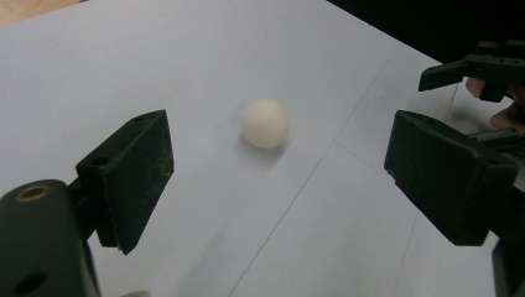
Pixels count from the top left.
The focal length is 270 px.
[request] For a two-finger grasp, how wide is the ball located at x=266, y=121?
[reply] 3.8 cm
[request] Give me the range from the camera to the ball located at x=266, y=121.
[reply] 20.1 cm
